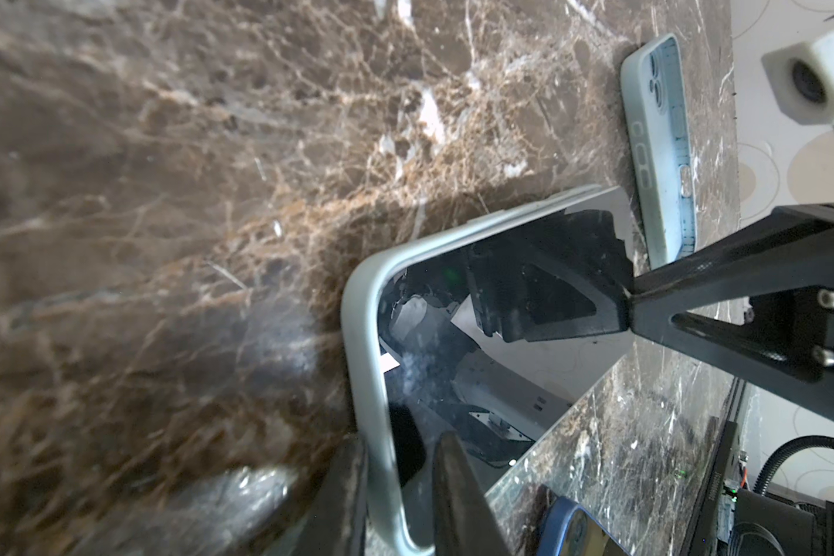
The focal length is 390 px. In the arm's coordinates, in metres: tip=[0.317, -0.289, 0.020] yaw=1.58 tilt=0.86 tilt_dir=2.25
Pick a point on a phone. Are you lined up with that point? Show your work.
Phone: pixel (480, 312)
Spot straight below the gripper: (395, 460)
Offset right in the image ≈ 0.032 m
Offset up in the image ≈ 0.030 m
Image right, in the arm's axes = (cos(yaw), sin(yaw)) = (cos(1.58), sin(1.58)) = (-0.009, 1.000)
Image up, in the arm's axes = (-sin(yaw), cos(yaw)) = (-1.000, -0.009)
Move = offset right * image right + offset up * image up = 0.032 * (-0.009, 1.000) + 0.030 * (-1.000, -0.009) = (-0.030, 0.032) m
Target = tip + move = (0.317, -0.289) + (-0.030, 0.032) = (0.287, -0.257) m
Length of the move = sqrt((-0.030)^2 + 0.032^2) = 0.044 m
Lined up (within 0.02 m)? 0.044 >= 0.02, so no
